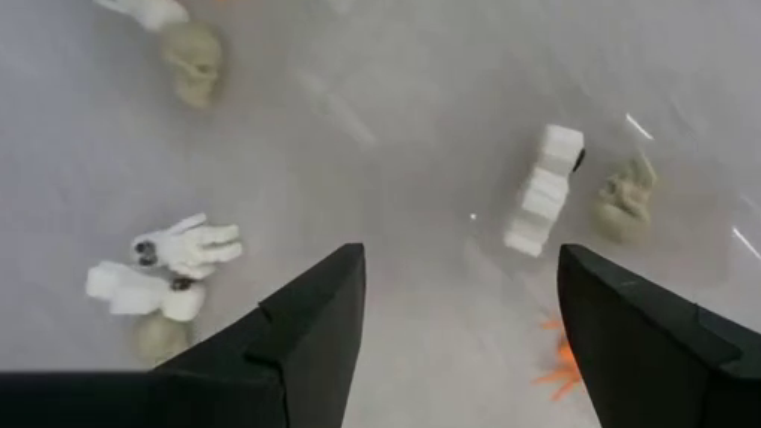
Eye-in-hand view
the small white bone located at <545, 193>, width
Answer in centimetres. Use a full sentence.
The real width of the small white bone located at <545, 193> is roughly 1.2 centimetres.

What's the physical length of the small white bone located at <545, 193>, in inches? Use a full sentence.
The real-world length of the small white bone located at <545, 193> comes to approximately 1.5 inches.

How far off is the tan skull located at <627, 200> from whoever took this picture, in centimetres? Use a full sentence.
From the viewpoint of this photo, the tan skull located at <627, 200> is 13.1 centimetres away.

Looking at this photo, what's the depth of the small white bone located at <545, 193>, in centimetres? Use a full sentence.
Looking through the camera, the small white bone located at <545, 193> is about 13.8 centimetres away.

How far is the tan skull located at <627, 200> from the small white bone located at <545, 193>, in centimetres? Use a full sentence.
In the real scene, the tan skull located at <627, 200> and the small white bone located at <545, 193> are separated by 2.2 centimetres, point to point.

